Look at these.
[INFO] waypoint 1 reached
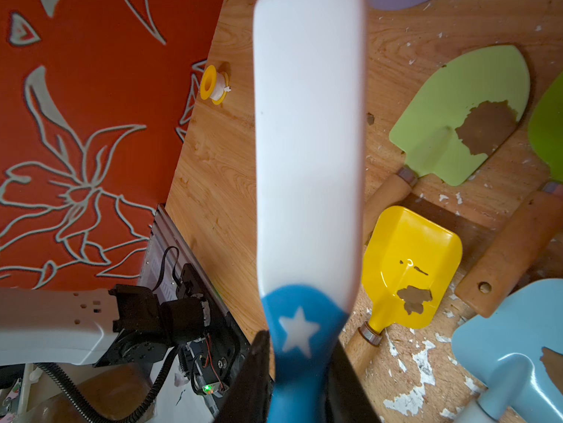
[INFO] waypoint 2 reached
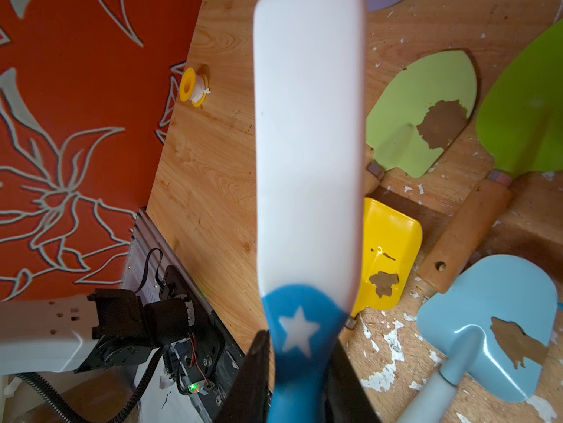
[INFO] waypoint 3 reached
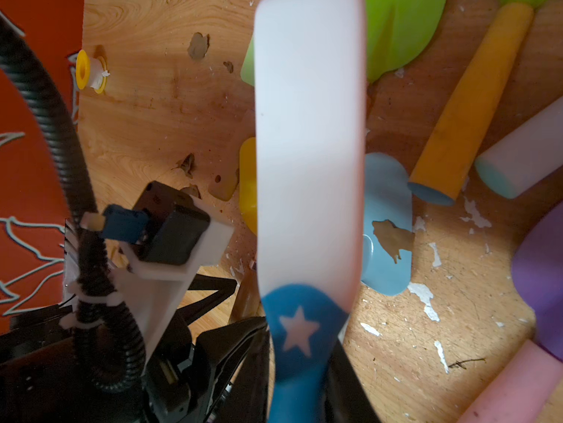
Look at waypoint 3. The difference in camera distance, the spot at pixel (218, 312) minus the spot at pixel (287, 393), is twenty-three centimetres.
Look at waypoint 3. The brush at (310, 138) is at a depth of seven centimetres.
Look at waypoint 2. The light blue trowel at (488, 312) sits seventeen centimetres from the camera.
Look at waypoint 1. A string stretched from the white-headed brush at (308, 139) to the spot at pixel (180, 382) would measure fifty-four centimetres.
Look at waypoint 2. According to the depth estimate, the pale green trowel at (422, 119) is twenty-one centimetres from the camera.
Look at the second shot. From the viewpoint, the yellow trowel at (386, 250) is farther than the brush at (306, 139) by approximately sixteen centimetres.
